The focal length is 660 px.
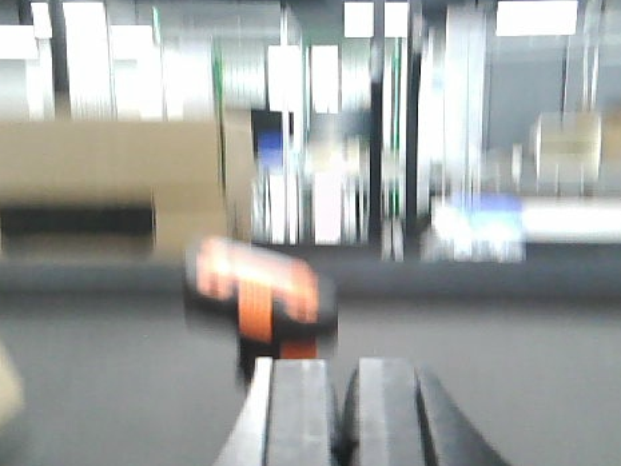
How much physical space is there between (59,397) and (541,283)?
0.64 meters

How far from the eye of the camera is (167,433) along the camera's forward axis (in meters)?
0.59

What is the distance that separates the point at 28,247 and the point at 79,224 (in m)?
0.09

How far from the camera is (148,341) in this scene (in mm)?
865

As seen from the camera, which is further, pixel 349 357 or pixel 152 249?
pixel 152 249

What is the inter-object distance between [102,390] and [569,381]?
484mm

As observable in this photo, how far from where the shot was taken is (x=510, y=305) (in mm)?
932

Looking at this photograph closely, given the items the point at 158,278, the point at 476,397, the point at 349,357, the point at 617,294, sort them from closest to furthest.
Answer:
the point at 476,397 → the point at 349,357 → the point at 617,294 → the point at 158,278

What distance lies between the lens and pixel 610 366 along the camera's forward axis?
0.71 meters

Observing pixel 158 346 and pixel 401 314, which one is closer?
pixel 158 346

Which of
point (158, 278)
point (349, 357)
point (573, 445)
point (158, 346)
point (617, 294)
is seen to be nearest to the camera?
point (573, 445)

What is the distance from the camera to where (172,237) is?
1.02 meters

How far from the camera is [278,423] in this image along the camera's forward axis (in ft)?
0.30

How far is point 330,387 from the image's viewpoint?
0.10m

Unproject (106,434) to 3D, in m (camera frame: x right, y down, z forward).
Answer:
(-0.179, 0.178, 0.594)

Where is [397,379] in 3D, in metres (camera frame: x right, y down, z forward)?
(0.014, 0.023, 0.103)

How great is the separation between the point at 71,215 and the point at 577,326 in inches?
29.54

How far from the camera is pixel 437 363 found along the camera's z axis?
2.424 ft

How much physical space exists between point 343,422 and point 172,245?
0.95m

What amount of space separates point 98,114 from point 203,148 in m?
0.17

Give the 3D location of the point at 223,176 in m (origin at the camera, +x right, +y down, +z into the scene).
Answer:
(-0.132, -0.086, 1.016)

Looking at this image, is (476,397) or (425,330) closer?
(476,397)

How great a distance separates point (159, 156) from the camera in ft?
3.29
